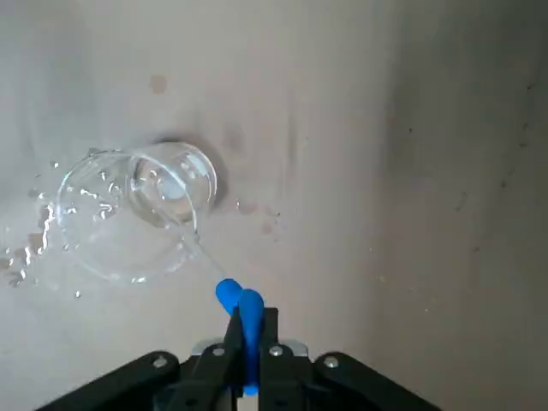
Estimate the distance between the camera and point (x=121, y=256). (Unit: m)
About 0.352 m.
How far off is the pipette located at (x=229, y=293) from whoever took this picture in m?
About 0.176 m.
Do you think point (x=420, y=41) or point (x=234, y=313) is closer to the camera?
Point (x=234, y=313).
please estimate depth for point (x=215, y=250)
(Unit: m)
About 0.353 m.
How far back from the lens is point (x=261, y=122) in m?
About 0.320 m.
So how far away from us is point (x=57, y=189) in this picture in m?
About 0.332 m.
How far is point (x=468, y=14) to point (x=234, y=313) in m?
About 0.336 m.
how far is the pipette located at (x=229, y=293) from point (x=215, y=250) in real life
(Unit: m)
About 0.182 m.
